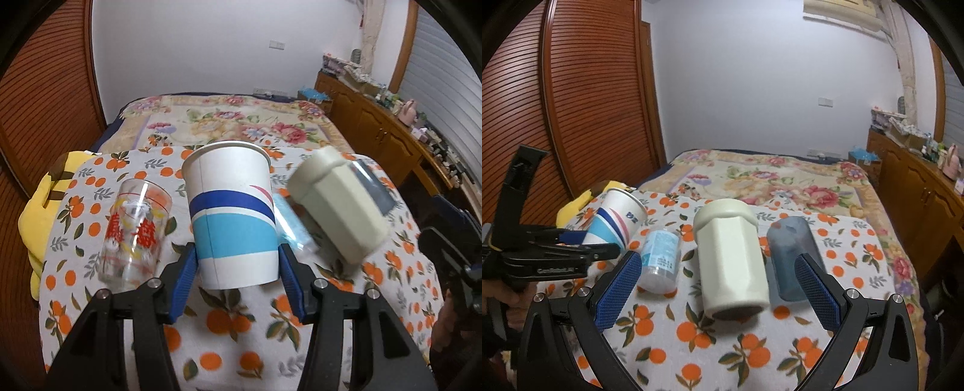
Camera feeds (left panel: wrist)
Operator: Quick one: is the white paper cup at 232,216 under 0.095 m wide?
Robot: yes
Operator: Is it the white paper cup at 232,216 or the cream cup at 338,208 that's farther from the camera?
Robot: the cream cup
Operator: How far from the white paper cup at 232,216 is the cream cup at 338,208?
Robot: ~5.4 in
